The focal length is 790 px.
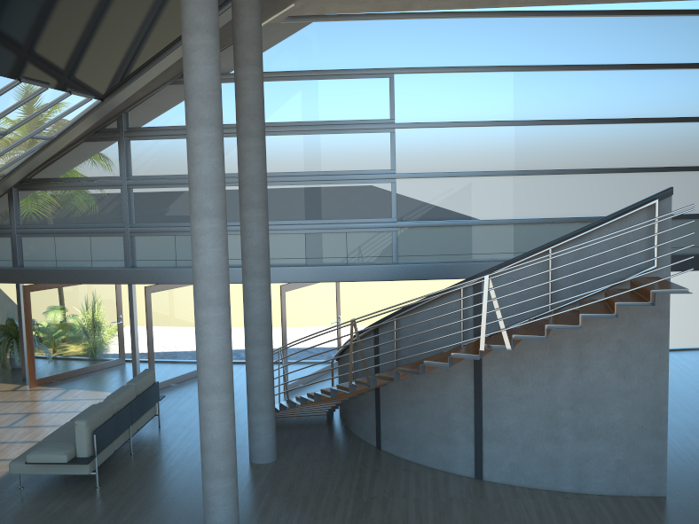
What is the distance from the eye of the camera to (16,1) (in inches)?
326

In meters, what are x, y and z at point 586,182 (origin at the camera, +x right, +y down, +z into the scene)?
(4.36, -1.47, 14.47)

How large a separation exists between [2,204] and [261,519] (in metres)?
9.52

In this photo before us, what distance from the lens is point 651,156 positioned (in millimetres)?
14504

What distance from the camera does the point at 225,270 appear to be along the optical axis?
26.9 ft

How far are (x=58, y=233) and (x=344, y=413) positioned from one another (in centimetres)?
678

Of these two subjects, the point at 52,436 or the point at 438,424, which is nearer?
the point at 438,424

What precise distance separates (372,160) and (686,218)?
5.95 metres

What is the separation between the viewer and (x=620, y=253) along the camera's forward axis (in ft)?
29.7

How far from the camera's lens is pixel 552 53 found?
14180 millimetres

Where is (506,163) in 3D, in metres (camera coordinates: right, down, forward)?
(2.86, -1.79, 14.27)

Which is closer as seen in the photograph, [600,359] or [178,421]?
[600,359]

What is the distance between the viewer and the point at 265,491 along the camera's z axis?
31.9ft

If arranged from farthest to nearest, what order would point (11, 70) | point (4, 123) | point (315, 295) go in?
point (315, 295) → point (4, 123) → point (11, 70)

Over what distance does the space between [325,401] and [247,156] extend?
3531mm

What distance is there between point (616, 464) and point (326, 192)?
7.12 m

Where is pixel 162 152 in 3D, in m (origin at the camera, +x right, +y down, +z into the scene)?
(-3.44, -2.03, 14.50)

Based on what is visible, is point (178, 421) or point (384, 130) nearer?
point (178, 421)

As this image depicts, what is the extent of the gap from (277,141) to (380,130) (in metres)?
1.88

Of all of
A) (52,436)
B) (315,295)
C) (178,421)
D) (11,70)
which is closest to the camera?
(11,70)

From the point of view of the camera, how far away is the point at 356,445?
37.2 feet

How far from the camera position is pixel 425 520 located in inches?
347

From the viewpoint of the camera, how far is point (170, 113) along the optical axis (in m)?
14.4
